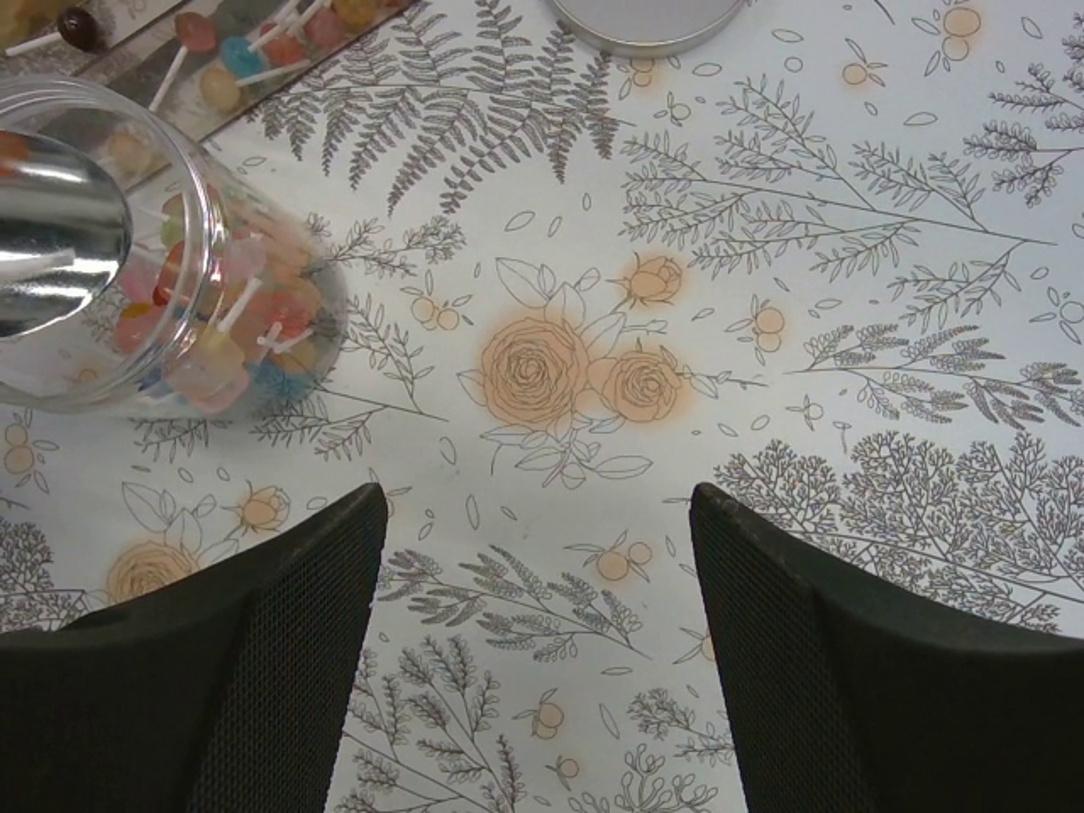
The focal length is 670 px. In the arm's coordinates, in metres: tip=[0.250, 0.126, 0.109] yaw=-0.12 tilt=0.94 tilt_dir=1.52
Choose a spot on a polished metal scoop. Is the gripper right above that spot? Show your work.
Polished metal scoop: at (65, 219)
Spot straight below the gripper: (563, 483)
Offset right in the image ≈ -0.114 m
Offset up in the image ≈ 0.066 m
Image right, in the arm's axes = (cos(yaw), sin(yaw)) = (cos(-0.12), sin(-0.12)) = (0.993, -0.120)
Image up, in the arm's axes = (-sin(yaw), cos(yaw)) = (0.120, 0.993)
Move = offset right · image right + offset up · image up = -0.114 · (0.993, -0.120) + 0.066 · (0.120, 0.993) = (-0.105, 0.079) m
Goal = tip + move = (0.250, 0.126) + (-0.105, 0.079) = (0.145, 0.205) m
Distance to move = √((-0.105)² + 0.079²) = 0.131 m
Lined up (within 0.02 m)? 0.131 ≥ 0.02, so no
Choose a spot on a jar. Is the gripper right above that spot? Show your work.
Jar: at (215, 322)
Spot straight below the gripper: (563, 483)
Offset right in the image ≈ -0.088 m
Offset up in the image ≈ 0.045 m
Image right, in the arm's axes = (cos(yaw), sin(yaw)) = (cos(-0.12), sin(-0.12)) = (0.993, -0.120)
Image up, in the arm's axes = (-sin(yaw), cos(yaw)) = (0.120, 0.993)
Move = offset right · image right + offset up · image up = -0.088 · (0.993, -0.120) + 0.045 · (0.120, 0.993) = (-0.082, 0.055) m
Goal = tip + move = (0.250, 0.126) + (-0.082, 0.055) = (0.168, 0.181) m
Distance to move = √((-0.082)² + 0.055²) = 0.099 m
Lined up (within 0.02 m)? 0.099 ≥ 0.02, so no
